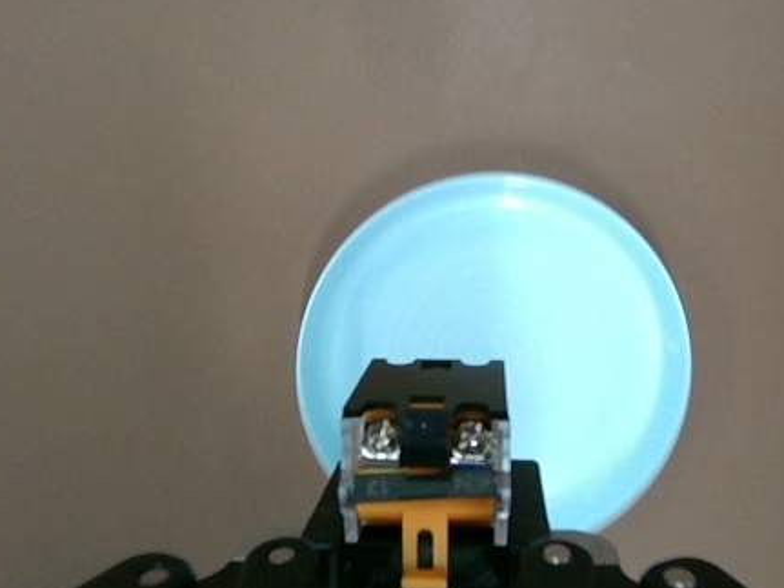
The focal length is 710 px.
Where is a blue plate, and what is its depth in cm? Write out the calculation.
Location: (481, 268)
Opposite edges: (313, 294), (687, 386)
Size in pixels = sqrt((687 - 313)**2 + (386 - 294)**2) = 385 px
Actual size ~ 18.3 cm
Depth = focal length * actual size / size in pixels = 710 * 18.3 / 385 = 33.7 cm
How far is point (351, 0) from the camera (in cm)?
32.3
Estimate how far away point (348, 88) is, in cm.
32.8
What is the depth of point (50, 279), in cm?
33.2
